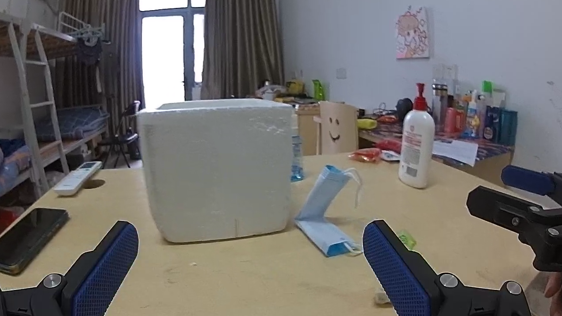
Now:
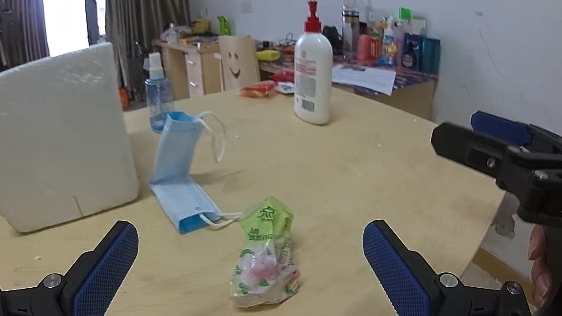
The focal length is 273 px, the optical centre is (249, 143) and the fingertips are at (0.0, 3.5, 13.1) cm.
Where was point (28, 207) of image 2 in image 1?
[189, 221]
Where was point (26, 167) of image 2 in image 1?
[200, 189]
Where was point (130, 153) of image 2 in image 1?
[289, 192]
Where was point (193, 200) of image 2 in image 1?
[336, 233]
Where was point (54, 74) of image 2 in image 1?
[246, 120]
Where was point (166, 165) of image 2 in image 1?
[312, 206]
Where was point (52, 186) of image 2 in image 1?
[219, 208]
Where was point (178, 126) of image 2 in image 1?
[333, 176]
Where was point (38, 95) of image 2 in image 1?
[229, 134]
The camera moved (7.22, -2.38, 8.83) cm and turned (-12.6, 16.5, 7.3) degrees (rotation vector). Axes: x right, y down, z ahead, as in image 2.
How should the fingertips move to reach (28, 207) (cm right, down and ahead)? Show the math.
In image 1: (189, 221)
Lens distortion: too large to triangulate
Estimated depth ≈ 19.9 cm
Right of the camera ≈ -22.1 cm
Down from the camera ≈ 6.4 cm
Offset = (right, down, depth) − fingertips = (-22.1, 6.4, 19.9) − (0.0, 3.5, 13.1) = (-22.1, 2.9, 6.8) cm
Between the fingers? no
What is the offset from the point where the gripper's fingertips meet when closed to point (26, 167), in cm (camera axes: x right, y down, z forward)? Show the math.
In image 1: (200, 189)
Lens distortion: too large to triangulate
Estimated depth ≈ 18.9 cm
Right of the camera ≈ -20.7 cm
Down from the camera ≈ 2.3 cm
Offset = (right, down, depth) − fingertips = (-20.7, 2.3, 18.9) − (0.0, 3.5, 13.1) = (-20.7, -1.2, 5.8) cm
Between the fingers? no
